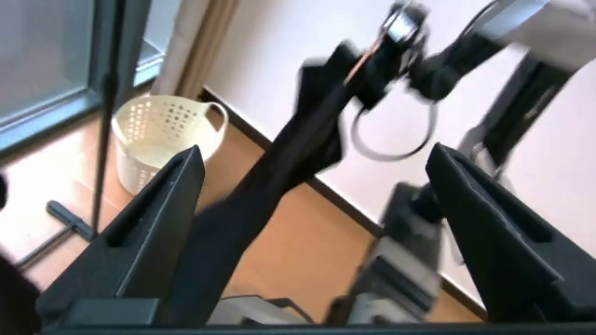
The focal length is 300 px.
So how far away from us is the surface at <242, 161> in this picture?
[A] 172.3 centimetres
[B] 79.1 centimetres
A
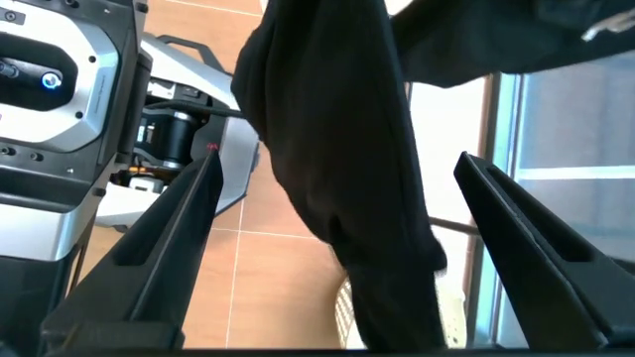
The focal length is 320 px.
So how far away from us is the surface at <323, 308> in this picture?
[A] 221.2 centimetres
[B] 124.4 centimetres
B
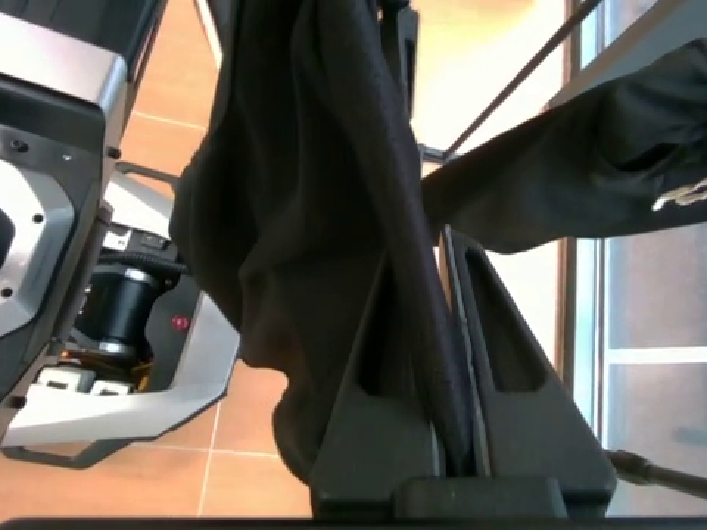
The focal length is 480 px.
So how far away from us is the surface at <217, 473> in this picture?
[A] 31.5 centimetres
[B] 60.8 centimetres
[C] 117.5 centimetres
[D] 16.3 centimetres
C
